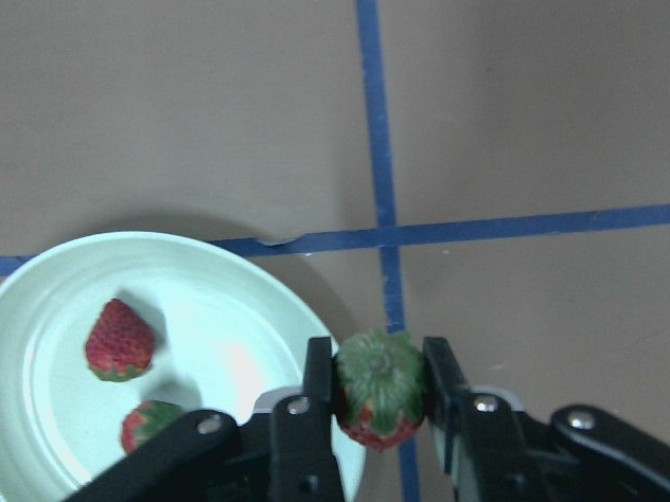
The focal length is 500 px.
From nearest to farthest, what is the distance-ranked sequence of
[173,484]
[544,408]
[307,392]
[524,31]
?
[173,484]
[307,392]
[524,31]
[544,408]

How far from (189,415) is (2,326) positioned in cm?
18.6

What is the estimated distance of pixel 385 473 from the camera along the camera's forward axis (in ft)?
0.89

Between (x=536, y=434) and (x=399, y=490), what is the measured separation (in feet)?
0.62

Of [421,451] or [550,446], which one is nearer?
[550,446]

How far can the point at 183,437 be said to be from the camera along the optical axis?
4.02 inches

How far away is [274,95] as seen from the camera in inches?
9.02

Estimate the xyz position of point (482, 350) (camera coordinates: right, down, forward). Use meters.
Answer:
(0.076, 0.051, 0.253)

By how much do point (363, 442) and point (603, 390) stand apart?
0.581 ft

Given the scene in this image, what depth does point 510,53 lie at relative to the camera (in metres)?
0.22

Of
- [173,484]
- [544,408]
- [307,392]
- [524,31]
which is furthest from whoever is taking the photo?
[544,408]

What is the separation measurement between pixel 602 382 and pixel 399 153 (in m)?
0.16

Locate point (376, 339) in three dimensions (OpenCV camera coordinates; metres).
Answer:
(0.013, 0.027, 0.151)

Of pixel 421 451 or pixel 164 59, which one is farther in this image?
pixel 421 451

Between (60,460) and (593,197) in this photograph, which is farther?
(60,460)

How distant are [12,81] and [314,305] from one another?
178 millimetres

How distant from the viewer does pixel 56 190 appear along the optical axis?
0.24m

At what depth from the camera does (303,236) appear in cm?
24.3

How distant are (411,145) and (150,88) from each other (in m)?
0.12

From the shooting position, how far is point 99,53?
0.23 meters

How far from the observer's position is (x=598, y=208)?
0.23 meters

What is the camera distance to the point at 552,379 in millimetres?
255

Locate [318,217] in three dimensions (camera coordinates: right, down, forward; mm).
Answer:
(-8, -16, 241)
